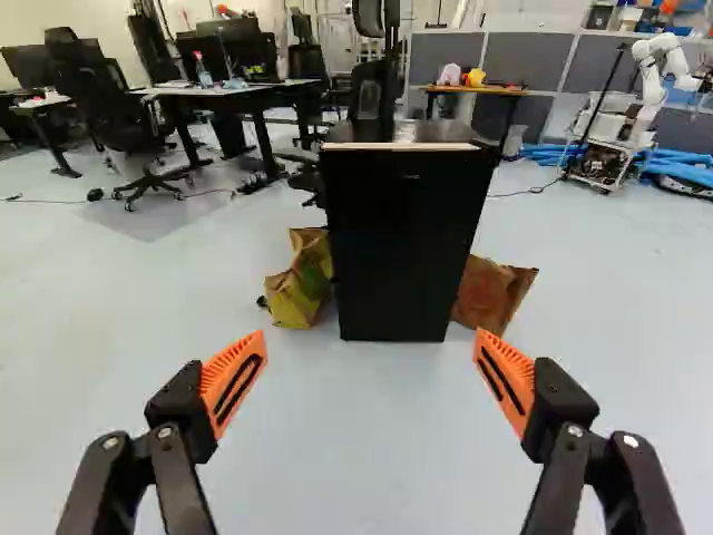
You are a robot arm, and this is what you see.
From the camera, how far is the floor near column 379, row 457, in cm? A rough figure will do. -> Close to 83 centimetres.
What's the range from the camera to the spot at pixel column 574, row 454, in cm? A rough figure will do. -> About 10 centimetres from the camera.
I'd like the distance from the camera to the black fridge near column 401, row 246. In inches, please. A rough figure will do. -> Somewhere near 33 inches.
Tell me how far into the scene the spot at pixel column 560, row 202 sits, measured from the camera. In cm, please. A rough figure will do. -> 222 centimetres.
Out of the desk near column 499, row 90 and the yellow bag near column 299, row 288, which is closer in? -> Should be the yellow bag.
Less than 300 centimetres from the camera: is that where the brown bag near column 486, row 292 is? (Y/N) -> Y
